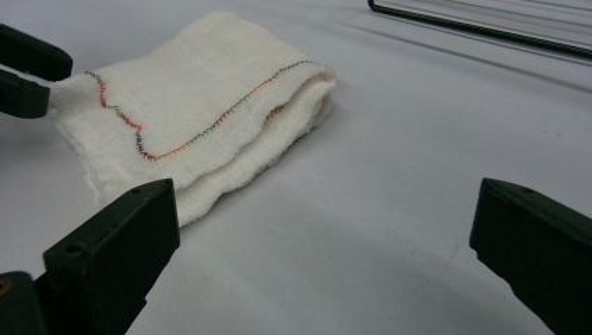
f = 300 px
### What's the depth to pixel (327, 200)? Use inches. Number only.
5.7

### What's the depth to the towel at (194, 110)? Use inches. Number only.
6.9

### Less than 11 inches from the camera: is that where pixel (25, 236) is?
yes

